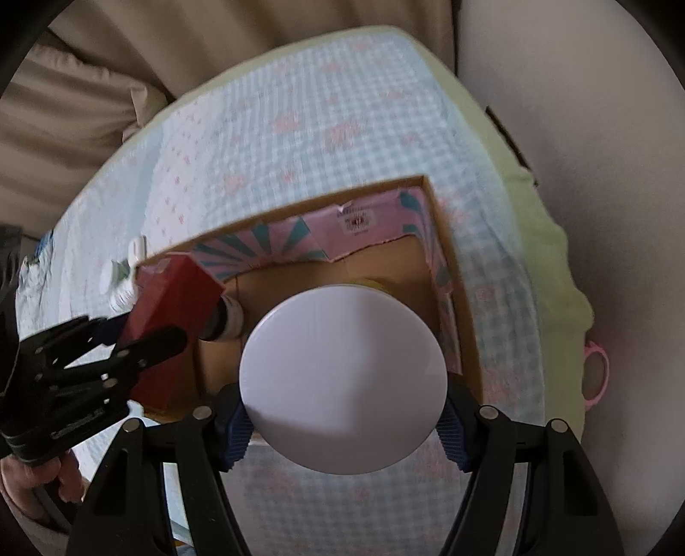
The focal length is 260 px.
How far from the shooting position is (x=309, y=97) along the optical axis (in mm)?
343

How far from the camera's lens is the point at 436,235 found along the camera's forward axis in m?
0.165

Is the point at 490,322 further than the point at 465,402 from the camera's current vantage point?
Yes

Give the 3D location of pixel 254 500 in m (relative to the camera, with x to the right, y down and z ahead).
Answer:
(-0.111, 0.275, 0.226)

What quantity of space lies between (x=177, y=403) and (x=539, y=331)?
0.394m

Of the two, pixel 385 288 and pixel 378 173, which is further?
pixel 378 173

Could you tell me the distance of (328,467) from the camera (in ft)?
0.249

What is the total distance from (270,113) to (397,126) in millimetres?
210

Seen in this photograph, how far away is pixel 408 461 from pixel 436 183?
290mm

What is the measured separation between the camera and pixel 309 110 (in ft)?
1.097

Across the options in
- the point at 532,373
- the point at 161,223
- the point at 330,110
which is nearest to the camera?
the point at 532,373

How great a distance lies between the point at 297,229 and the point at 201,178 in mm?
276

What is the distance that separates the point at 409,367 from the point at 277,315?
0.145 feet

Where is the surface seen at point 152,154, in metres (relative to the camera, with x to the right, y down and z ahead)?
(-0.432, -0.290, 0.436)

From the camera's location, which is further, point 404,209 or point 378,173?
point 378,173

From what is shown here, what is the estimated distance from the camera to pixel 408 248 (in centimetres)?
25.0

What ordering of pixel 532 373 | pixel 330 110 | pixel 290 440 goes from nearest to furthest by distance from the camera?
pixel 290 440 < pixel 532 373 < pixel 330 110

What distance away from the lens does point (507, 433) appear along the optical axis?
58mm

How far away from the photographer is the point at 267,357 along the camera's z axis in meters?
0.079

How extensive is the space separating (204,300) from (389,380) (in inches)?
5.52

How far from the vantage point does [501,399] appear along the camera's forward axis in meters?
0.198

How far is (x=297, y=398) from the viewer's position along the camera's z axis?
78 mm

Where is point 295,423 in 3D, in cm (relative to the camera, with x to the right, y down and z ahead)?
(-1.6, 4.8, 7.7)
